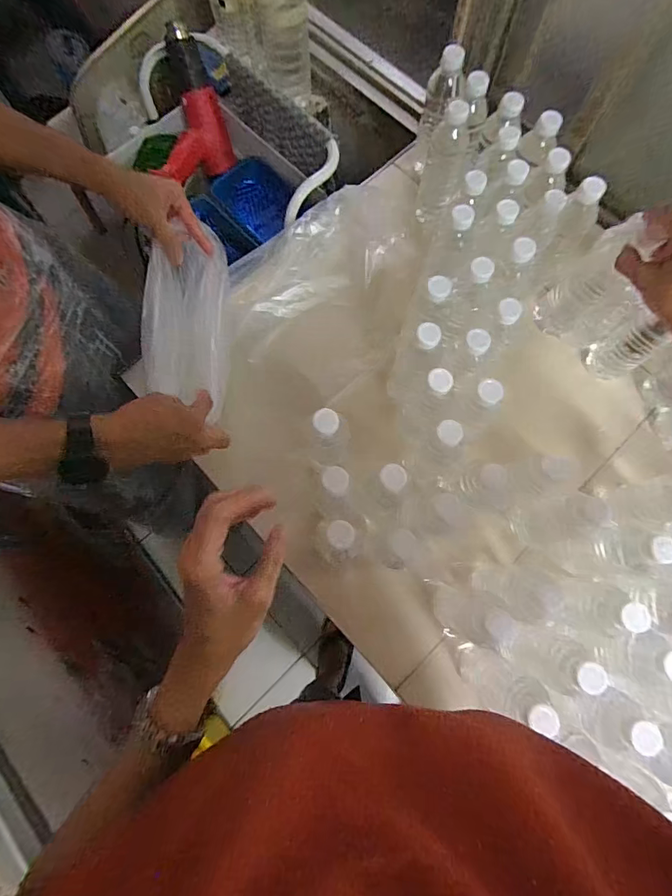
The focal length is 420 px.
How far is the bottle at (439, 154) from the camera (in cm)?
61.6
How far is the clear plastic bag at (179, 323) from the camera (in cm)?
56.3
